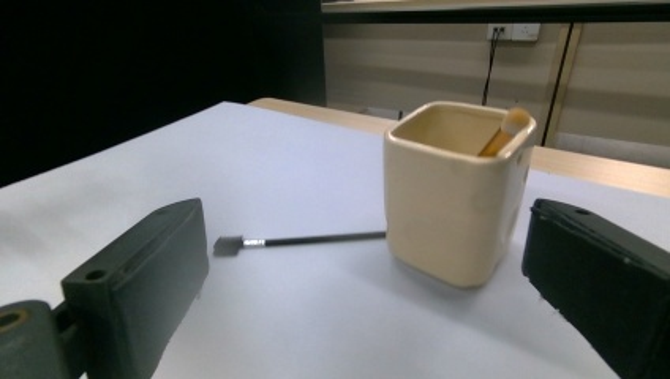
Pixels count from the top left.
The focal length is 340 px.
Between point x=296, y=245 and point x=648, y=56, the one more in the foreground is point x=296, y=245.
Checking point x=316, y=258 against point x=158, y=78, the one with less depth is point x=316, y=258.
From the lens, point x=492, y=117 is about 0.249 m away.
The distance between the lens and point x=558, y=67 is 1.233 m.
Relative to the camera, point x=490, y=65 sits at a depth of 1.341 m.
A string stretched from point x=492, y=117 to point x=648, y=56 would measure 1.268 m.
